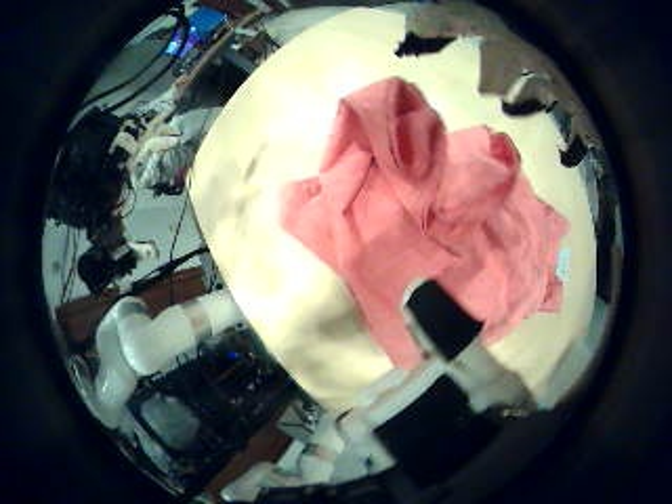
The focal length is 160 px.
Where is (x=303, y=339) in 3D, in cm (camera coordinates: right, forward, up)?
(-4.9, 25.6, -16.3)

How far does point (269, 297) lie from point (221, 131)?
1.352 ft

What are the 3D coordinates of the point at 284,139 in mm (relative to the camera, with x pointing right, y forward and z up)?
(-74, 216, 173)

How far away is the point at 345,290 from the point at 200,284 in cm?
172.8

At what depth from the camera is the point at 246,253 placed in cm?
27.9

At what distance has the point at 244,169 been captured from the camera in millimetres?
257

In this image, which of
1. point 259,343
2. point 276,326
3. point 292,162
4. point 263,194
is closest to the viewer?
point 292,162

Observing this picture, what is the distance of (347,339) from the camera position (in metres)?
0.221

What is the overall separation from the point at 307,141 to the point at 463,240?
0.747ft

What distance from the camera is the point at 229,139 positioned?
27.0 centimetres

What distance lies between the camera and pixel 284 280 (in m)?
0.250

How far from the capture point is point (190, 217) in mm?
1507

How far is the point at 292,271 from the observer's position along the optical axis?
0.241 meters

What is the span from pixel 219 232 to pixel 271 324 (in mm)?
232

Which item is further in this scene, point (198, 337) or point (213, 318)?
point (213, 318)

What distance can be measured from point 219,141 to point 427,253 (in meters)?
0.472

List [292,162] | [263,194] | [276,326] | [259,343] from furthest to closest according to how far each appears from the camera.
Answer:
[259,343] → [276,326] → [263,194] → [292,162]

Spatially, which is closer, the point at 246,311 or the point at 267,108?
the point at 267,108

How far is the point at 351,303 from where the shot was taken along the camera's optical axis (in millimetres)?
211

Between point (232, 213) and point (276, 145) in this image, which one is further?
point (232, 213)

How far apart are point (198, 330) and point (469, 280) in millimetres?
429

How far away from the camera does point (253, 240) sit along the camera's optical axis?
0.876ft

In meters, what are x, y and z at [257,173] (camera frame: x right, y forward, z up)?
(-0.129, 0.245, 0.130)
